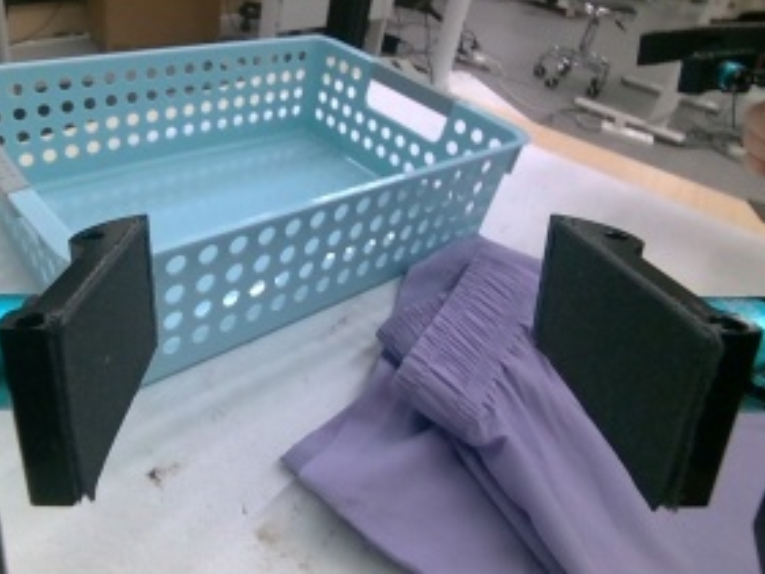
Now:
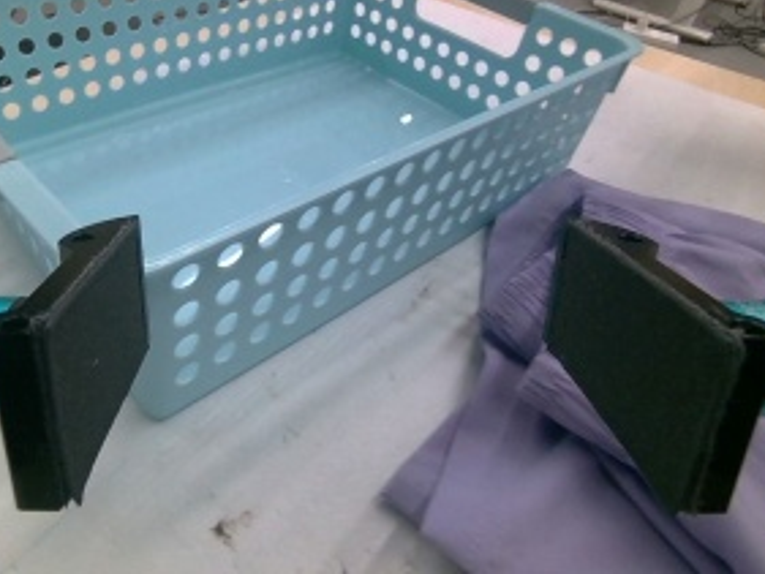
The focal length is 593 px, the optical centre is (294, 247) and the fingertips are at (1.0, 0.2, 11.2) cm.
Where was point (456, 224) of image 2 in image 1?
[371, 268]
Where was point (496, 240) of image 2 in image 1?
[408, 285]
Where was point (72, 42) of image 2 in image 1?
[80, 109]
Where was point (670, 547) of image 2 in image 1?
[497, 509]
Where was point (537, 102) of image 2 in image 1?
[447, 171]
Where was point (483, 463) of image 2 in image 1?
[362, 441]
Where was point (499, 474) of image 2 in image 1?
[371, 448]
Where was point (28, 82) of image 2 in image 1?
[42, 139]
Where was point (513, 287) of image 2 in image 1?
[404, 314]
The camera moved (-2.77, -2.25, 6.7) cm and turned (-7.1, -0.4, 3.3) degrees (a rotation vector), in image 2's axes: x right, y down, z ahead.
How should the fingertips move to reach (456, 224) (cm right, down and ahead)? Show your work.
Same point in image 1: (371, 268)
Lens distortion: small
Without the rotation = (371, 268) rotated by (7.1, 0.4, -3.3) degrees = (374, 190)
Shift in x = 374 − 456 = -82 px
Pixels from centre = 374 − 294 = 80 px
Depth = (focal length × move right − pixels from centre × move ahead) / shift = (593 × (-2.77) − 80 × 6.7) / (-82) = (-1642.61 − 536) / (-82) = -2178.61 / (-82) = 26.6 cm
Right of the camera = (x − centre x) × depth / focal length = (456 − 294) × 26.6 / 593 = 7.3 cm
Down from the camera = (y − centre y) × depth / focal length = (224 − 247) × 26.6 / 593 = -1.0 cm
From the fingertips = (right, down, depth) − fingertips = (7.3, -1.0, 26.6) − (1.0, 0.2, 11.2) = (6.3, -1.2, 15.4) cm
Between the fingers? no
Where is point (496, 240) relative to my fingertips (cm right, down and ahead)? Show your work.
Same point in image 1: (408, 285)
Lens distortion: small
Without the rotation = (408, 285) rotated by (7.1, 0.4, -3.3) degrees = (412, 205)
Shift in x = 412 − 496 = -84 px
Pixels from centre = 412 − 294 = 118 px
Depth = (focal length × move right − pixels from centre × move ahead) / shift = (593 × (-2.77) − 118 × 6.7) / (-84) = (-1642.61 − 790.6) / (-84) = -2433.21 / (-84) = 29.0 cm
Right of the camera = (x − centre x) × depth / focal length = (496 − 294) × 29.0 / 593 = 9.9 cm
Down from the camera = (y − centre y) × depth / focal length = (240 − 247) × 29.0 / 593 = -0.3 cm
From the fingertips = (right, down, depth) − fingertips = (9.9, -0.3, 29.0) − (1.0, 0.2, 11.2) = (8.9, -0.5, 17.8) cm
Between the fingers? no
